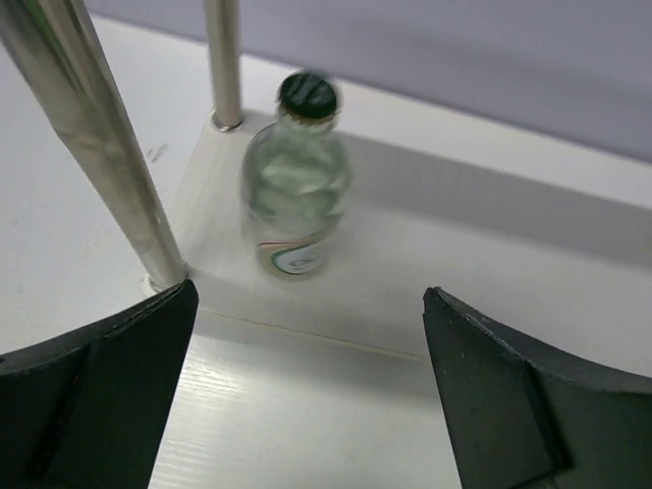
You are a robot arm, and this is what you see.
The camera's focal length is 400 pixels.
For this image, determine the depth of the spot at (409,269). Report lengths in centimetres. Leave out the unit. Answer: 33.2
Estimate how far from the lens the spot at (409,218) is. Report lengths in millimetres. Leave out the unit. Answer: 353
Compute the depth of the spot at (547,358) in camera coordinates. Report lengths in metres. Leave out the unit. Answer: 0.083
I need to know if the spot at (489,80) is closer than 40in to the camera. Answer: Yes
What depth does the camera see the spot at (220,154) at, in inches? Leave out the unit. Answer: 13.6
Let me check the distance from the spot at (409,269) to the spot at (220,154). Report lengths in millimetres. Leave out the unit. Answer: 189
